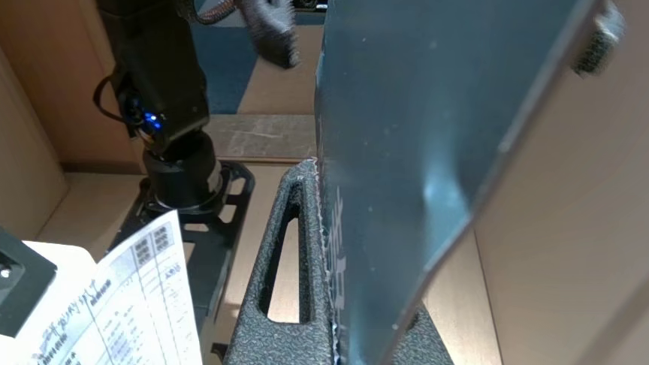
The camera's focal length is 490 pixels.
(1) Pixel (632, 66) vs pixel (37, 140), which is nearer the lens?
Solution: pixel (632, 66)
(2) In this picture, how far from the camera is pixel (581, 284)?
Solution: 67.8 cm
(3) Find the distance between pixel (167, 237) and the camera.
Solution: 31.1 cm
(4) Pixel (597, 159) is how far from the camera?
Solution: 63.9 cm
(5) I want to know how far pixel (632, 66) is from pixel (167, 237).
Solution: 53.3 cm
